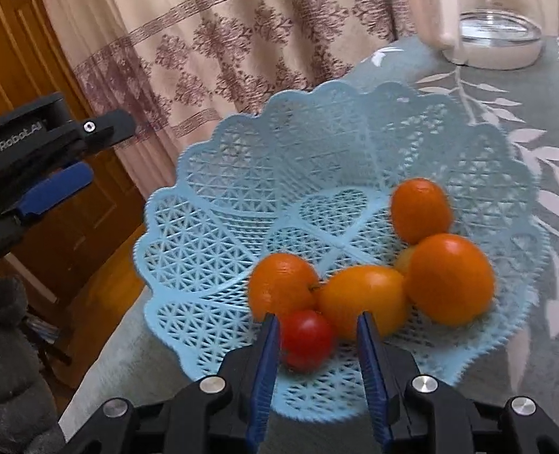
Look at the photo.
Q: Given pixel x=486, y=310 and pixel x=239, y=179, return the one closer to the camera.
A: pixel x=486, y=310
Q: Given pixel x=87, y=266 and pixel x=462, y=206, return the one closer to the camera.
A: pixel x=462, y=206
Q: Given pixel x=444, y=22 and pixel x=401, y=169, return the one closer to the camera.
A: pixel x=401, y=169
Q: distance from camera to pixel x=461, y=88, in centimetres? Round it.
A: 28
Q: In three-dimensional space, how far apart are pixel x=87, y=266 and pixel x=239, y=179, in centimetres? Round it.
A: 175
